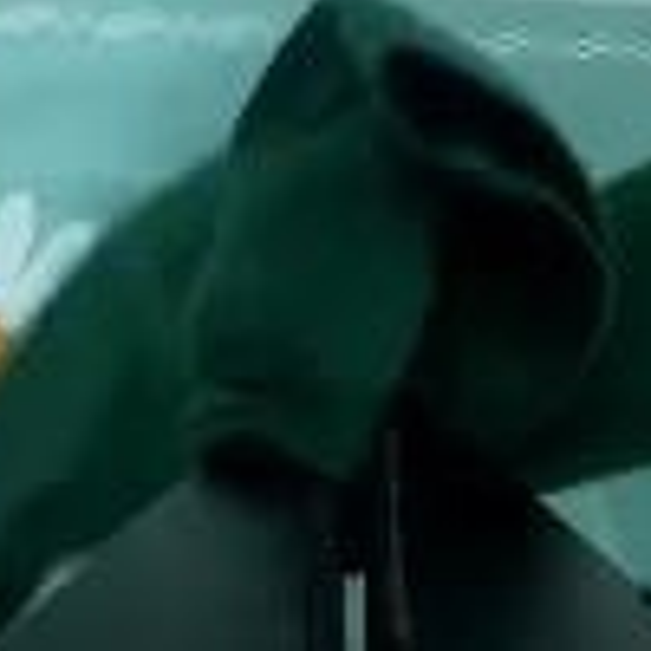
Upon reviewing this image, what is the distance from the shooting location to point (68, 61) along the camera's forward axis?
19.58 inches

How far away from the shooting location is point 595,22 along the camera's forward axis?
0.577m

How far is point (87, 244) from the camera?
0.493 metres

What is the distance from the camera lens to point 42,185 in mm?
489

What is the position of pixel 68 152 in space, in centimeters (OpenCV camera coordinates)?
(-8.1, -5.5, 49.4)

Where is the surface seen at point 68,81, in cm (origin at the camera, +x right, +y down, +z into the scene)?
(-8.2, -7.8, 49.6)

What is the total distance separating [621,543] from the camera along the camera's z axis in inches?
21.91

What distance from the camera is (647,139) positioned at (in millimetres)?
581

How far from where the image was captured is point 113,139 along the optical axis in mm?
500

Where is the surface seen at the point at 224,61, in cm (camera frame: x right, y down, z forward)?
(-3.4, -8.8, 51.8)

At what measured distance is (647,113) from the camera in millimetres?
582

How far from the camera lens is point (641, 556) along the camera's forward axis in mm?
559
